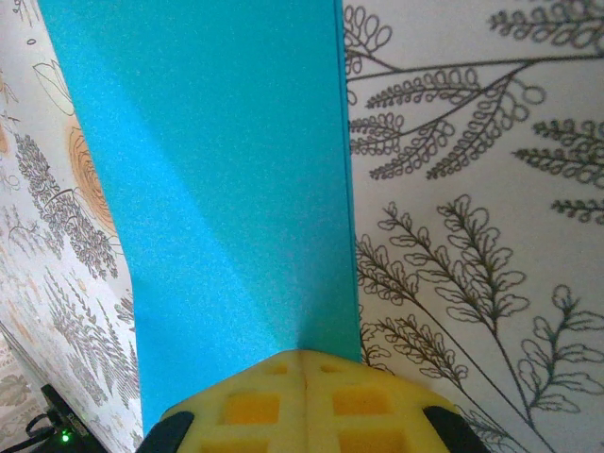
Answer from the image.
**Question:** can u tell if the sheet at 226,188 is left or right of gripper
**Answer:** left

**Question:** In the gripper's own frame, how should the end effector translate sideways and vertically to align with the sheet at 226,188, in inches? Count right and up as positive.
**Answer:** (-0.7, 1.7)

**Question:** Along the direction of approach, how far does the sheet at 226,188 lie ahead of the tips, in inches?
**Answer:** 0.4

